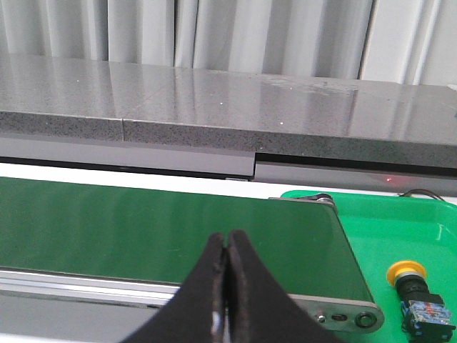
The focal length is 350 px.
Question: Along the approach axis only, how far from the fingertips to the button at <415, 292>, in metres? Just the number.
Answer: 0.176

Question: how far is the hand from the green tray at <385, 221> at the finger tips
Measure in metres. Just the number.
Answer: 0.450

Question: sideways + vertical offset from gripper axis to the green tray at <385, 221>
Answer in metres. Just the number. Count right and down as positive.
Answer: [0.221, 0.183]

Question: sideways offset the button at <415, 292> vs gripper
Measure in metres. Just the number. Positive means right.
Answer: 0.176

